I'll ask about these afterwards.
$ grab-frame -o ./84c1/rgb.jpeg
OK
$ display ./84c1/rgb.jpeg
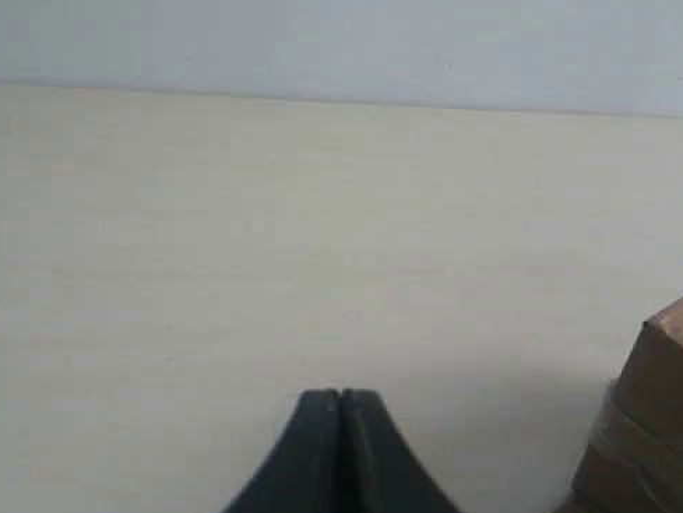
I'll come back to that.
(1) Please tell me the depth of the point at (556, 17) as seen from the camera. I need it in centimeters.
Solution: Roughly 67.8 cm.
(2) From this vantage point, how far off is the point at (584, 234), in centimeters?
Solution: Roughly 53.3 cm.
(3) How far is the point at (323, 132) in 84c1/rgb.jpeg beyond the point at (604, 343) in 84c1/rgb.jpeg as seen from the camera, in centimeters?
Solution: Roughly 20.6 cm.
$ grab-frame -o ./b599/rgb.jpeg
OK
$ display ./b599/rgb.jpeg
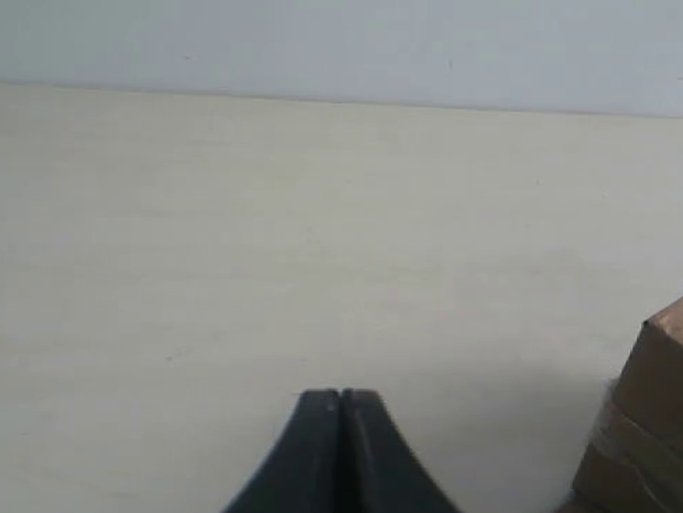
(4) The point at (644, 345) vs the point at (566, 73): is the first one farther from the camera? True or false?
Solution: False.
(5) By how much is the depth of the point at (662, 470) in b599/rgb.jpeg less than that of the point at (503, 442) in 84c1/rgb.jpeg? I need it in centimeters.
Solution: 7.6 cm.
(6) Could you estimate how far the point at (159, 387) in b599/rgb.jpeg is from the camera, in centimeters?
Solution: Roughly 35.6 cm.
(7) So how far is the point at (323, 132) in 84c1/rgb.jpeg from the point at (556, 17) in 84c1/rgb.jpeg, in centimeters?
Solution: Roughly 26.0 cm.
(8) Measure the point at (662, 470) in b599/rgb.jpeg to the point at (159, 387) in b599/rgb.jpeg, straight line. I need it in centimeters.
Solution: Roughly 23.6 cm.
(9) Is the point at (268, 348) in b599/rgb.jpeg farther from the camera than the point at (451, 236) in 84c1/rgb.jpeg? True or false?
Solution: False.
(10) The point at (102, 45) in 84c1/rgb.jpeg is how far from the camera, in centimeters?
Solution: Roughly 63.1 cm.
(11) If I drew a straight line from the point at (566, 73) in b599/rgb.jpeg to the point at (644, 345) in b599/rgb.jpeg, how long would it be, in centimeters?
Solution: Roughly 51.4 cm.
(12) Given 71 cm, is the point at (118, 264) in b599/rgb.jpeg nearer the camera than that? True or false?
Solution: True.
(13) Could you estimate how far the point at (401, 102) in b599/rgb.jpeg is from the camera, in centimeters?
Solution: Roughly 70.9 cm.
